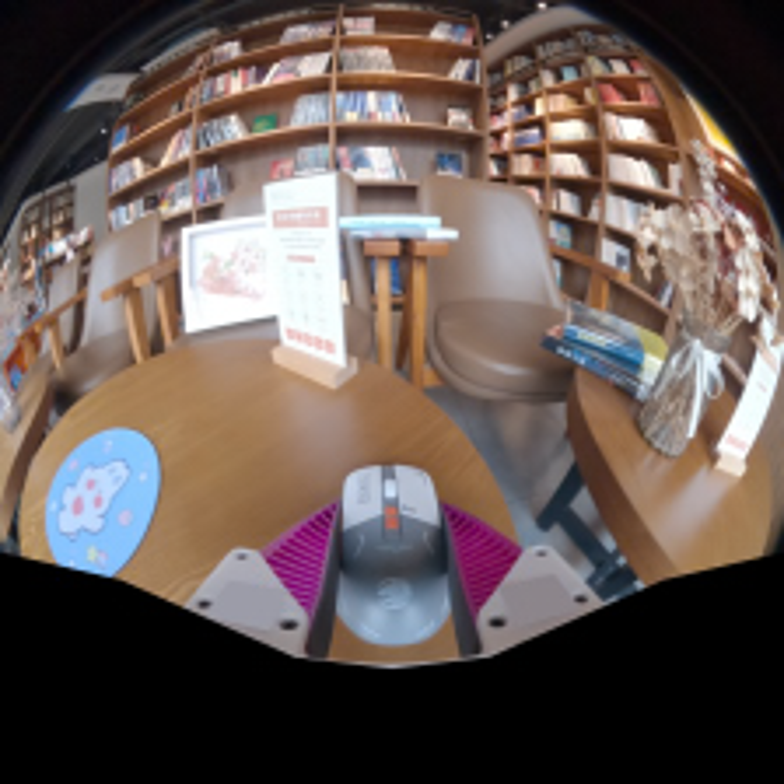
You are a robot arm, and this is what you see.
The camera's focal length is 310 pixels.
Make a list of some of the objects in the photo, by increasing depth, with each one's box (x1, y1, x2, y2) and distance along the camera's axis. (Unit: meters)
- white menu sign: [266, 172, 346, 368], 0.246 m
- stacked book: [542, 301, 668, 399], 0.347 m
- white framed picture: [182, 217, 276, 332], 0.656 m
- brown leather chair: [175, 172, 374, 360], 0.738 m
- brown leather chair: [420, 175, 574, 402], 0.863 m
- stacked book: [336, 147, 406, 182], 1.317 m
- stacked book: [550, 154, 592, 178], 1.606 m

